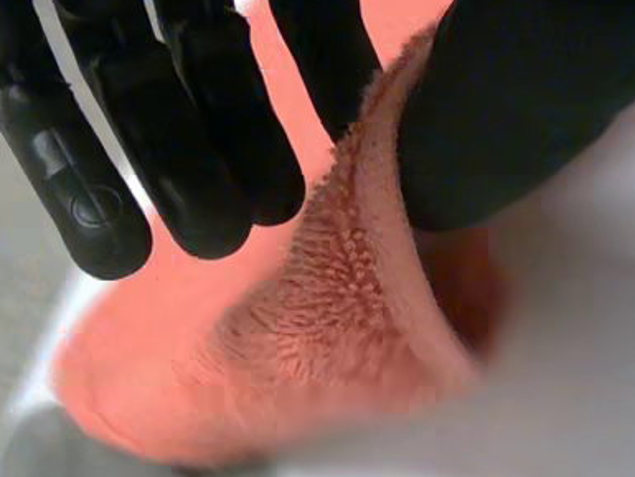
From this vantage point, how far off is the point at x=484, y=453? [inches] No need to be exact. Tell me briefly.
The estimated depth of the point at x=484, y=453 from the camera is 6 inches.
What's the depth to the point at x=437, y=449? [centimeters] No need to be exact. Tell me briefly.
Along the camera's viewing axis, the point at x=437, y=449 is 17 centimeters out.
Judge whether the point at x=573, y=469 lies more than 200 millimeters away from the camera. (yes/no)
no
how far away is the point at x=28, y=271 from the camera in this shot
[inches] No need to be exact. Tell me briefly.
From where the picture was taken, the point at x=28, y=271 is about 24 inches away.
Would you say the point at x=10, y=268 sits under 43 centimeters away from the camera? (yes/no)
no
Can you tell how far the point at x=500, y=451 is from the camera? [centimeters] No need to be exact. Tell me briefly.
Along the camera's viewing axis, the point at x=500, y=451 is 16 centimeters out.
